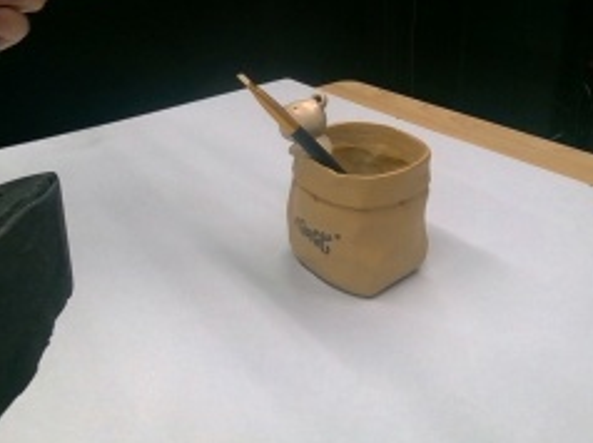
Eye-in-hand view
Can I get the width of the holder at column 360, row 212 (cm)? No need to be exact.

around 8 centimetres

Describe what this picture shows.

A tan sack-shaped pot with a small animal figure on its rim and a thin stick-like tool in it stands on a white-covered table, with a dark object at the left edge.

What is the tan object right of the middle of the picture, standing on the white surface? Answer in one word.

Pot

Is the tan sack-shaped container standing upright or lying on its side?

Standing upright

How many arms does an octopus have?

Eight arms

